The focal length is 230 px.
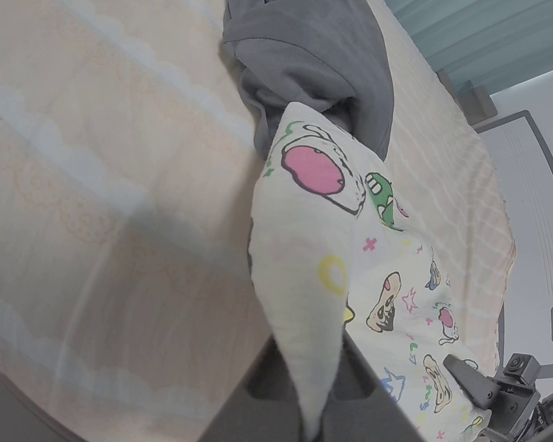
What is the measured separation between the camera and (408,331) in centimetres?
14.3

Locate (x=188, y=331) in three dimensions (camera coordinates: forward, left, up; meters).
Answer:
(0.105, 0.043, -0.054)

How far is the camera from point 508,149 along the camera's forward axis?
2.829 feet

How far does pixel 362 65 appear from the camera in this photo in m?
0.119

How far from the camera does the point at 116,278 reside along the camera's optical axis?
92 mm

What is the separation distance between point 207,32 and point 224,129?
87 millimetres

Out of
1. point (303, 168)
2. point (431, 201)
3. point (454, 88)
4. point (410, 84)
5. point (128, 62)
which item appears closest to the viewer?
point (303, 168)

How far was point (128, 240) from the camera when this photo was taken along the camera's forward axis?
3.84 inches

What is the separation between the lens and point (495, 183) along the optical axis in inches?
25.68

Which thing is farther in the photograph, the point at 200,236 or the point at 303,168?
the point at 200,236

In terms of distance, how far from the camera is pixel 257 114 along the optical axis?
0.500ft

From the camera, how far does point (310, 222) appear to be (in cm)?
7.0

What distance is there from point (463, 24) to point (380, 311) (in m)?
1.711

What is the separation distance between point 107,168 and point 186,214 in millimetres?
46

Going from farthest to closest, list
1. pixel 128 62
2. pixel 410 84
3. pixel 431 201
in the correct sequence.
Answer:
1. pixel 410 84
2. pixel 431 201
3. pixel 128 62

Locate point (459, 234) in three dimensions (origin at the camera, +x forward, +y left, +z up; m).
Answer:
(0.411, -0.407, -0.042)

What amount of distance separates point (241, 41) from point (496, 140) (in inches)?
64.51

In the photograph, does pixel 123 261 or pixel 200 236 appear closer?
pixel 123 261

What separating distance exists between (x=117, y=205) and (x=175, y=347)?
0.071 meters

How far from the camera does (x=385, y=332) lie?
0.430ft

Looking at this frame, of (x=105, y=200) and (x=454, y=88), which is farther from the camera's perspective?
(x=454, y=88)

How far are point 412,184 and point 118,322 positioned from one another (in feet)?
1.139

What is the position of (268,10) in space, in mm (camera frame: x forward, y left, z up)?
(116, 11, 142)
